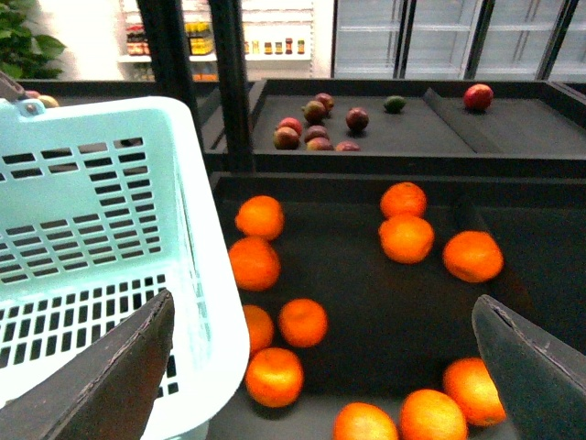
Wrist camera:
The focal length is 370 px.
> I want to know how far the basket @ (x=92, y=183) is from the camera. Report lengths in cm. No need to be exact.
It's roughly 34 cm from the lens.
> Tell me if point (x=487, y=311) is farther away than point (x=218, y=400). Yes or no?
No
> Which of the two, point (x=290, y=390) or point (x=57, y=354), is further from the camera?
That's point (x=290, y=390).
> How far is point (x=73, y=176) from me, looking through this camera in cm? No need to be exact.
33 cm.
> Where along the depth axis is point (x=335, y=278), counting from the camera in cm? No need to be exact.
Roughly 65 cm.
> Straight-line distance, point (x=57, y=354) to the basket @ (x=92, y=183) in cm? No need to be exact.
That's roughly 17 cm.
> Distance from camera to point (x=405, y=403): does it exceed 20 cm? Yes or no?
Yes
> how far point (x=487, y=311) from point (x=405, y=403)
Report lengths in cm. No need to be exact.
About 39 cm.
